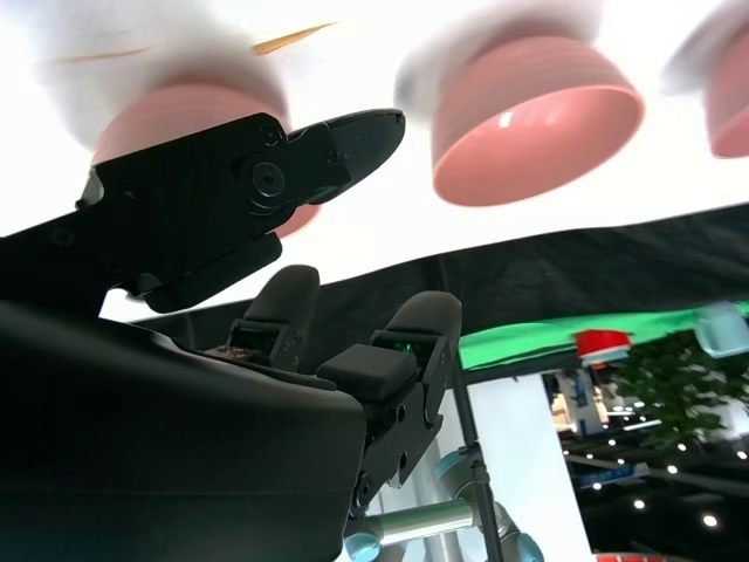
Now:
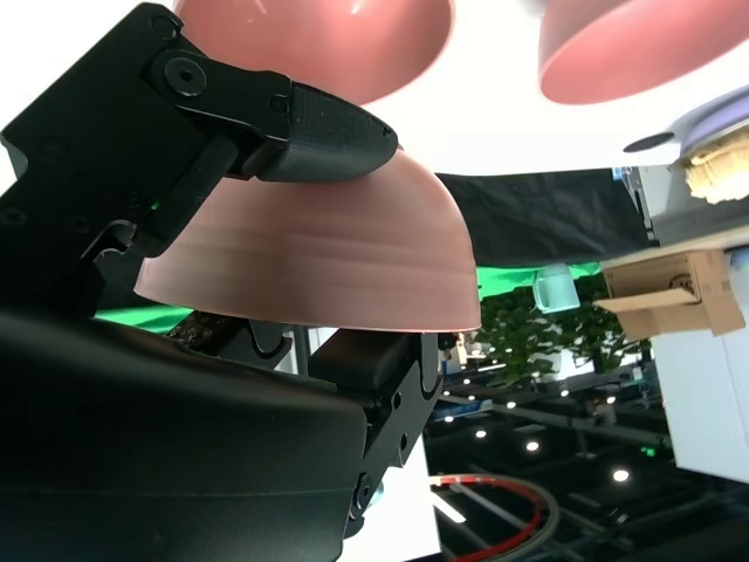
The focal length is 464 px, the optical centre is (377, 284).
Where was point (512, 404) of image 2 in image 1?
[673, 468]
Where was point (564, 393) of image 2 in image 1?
[742, 455]
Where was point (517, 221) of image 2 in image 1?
[667, 263]
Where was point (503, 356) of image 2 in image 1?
[653, 411]
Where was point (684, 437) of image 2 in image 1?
out of view
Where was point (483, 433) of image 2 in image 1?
[642, 504]
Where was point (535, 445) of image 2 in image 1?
[713, 519]
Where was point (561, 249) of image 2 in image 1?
[721, 287]
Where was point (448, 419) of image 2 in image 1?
[596, 486]
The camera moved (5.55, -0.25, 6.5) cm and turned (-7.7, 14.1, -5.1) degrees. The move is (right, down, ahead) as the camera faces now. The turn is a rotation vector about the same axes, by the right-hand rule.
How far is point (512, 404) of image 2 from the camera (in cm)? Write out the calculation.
In image 1: (673, 468)
Lens distortion: small
With the camera's turn undone = (673, 468) rotated by (7.7, -14.1, 5.1) degrees = (511, 401)
Parallax in y = 401 − 404 = -3 px, too small to triangulate
Depth by eye ≈ 555.0 cm
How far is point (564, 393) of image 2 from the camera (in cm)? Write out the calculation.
In image 1: (742, 455)
Lens distortion: small
With the camera's turn undone = (742, 455) rotated by (7.7, -14.1, 5.1) degrees = (564, 391)
Parallax in y = 391 − 393 = -2 px, too small to triangulate
Depth by eye ≈ 527.1 cm
